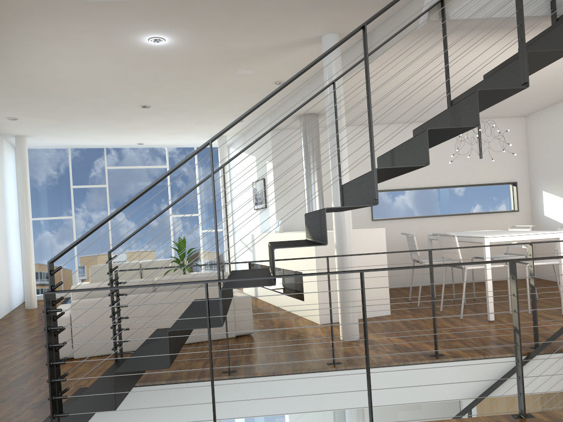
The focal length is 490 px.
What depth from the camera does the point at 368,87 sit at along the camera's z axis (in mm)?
2213

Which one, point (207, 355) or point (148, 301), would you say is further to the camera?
point (148, 301)

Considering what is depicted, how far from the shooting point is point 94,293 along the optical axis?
3.88m

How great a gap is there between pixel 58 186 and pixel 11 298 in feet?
6.51

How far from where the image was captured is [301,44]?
13.1 ft

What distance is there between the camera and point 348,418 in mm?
3819

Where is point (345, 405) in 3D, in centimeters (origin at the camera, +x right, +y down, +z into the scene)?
(41, 116, 312)

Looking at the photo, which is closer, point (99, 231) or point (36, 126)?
point (36, 126)

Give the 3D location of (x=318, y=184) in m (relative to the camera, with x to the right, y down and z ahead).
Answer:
(0.43, -0.46, 5.63)

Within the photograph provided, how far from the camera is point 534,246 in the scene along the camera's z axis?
6622 millimetres

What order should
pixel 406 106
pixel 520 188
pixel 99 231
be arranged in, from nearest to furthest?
1. pixel 406 106
2. pixel 520 188
3. pixel 99 231

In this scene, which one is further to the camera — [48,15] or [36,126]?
[36,126]

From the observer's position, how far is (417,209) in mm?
6643

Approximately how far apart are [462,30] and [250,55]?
1.73 metres

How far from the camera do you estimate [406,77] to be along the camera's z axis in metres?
4.42

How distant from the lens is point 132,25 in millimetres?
3433

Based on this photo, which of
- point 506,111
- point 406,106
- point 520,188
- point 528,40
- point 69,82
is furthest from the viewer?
point 520,188

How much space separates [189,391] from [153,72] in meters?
2.88

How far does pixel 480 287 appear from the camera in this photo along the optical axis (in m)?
6.08

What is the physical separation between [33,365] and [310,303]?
7.82 feet

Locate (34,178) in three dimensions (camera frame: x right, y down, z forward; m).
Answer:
(-3.93, -0.72, 7.74)

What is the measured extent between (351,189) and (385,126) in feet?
13.2

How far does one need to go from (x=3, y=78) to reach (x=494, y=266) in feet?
15.5
